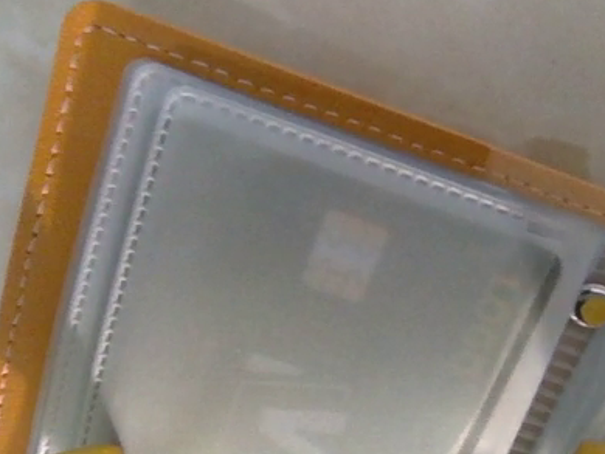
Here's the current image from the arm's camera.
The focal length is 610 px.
Question: Along the viewing direction, how far away is the spot at (261, 37), in cm?
Answer: About 8.9 cm from the camera.

Question: camera to the spot at (478, 236) distance pls
I need it in cm.
Answer: Somewhere near 8.1 cm.

Question: Measure how far the spot at (399, 194) and the card holder @ (50, 175) are from each other. I need it in cm.
Answer: Around 5.2 cm, point to point.

Question: What depth would a depth sensor at the camera report for the card holder @ (50, 175), in cm?
Answer: That's 9.4 cm.

Question: What is the direct line distance between the spot at (261, 37) and the spot at (219, 361), in cm?
Answer: Estimated: 4.7 cm.

Question: Would the spot at (584, 10) be more than 4 cm from the camera in this shot? Yes or no?
Answer: yes

Question: What's the depth to the spot at (399, 194), in cm?
Answer: I'd estimate 8.2 cm.

